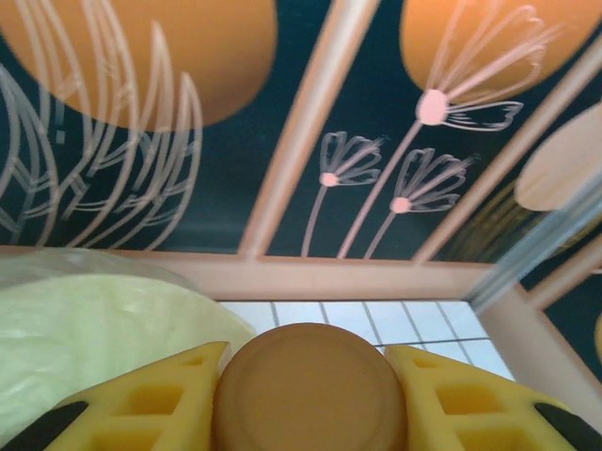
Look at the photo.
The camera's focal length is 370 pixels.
What's the distance from my viewpoint to the bin at (94,329)?
Answer: The camera depth at the bin at (94,329) is 0.296 m.
Give me the range from the camera to the back wall at (282,141).
Answer: In camera coordinates, the back wall at (282,141) has a depth of 0.448 m.
How far away from the viewer does the spot at (349,169) sit?
Answer: The spot at (349,169) is at a depth of 0.510 m.
Say the depth of the spot at (111,136).
Answer: The spot at (111,136) lies at roughly 0.389 m from the camera.
Need depth of the spot at (319,367) from the camera.
Answer: The spot at (319,367) has a depth from the camera of 0.081 m.
Next: the spot at (28,264) or the spot at (149,222), which is closer to the camera?
Answer: Of the spot at (149,222) and the spot at (28,264), the one nearer the lens is the spot at (28,264).
i need the depth for the spot at (449,41)
Answer: The camera is separated from the spot at (449,41) by 0.409 m.
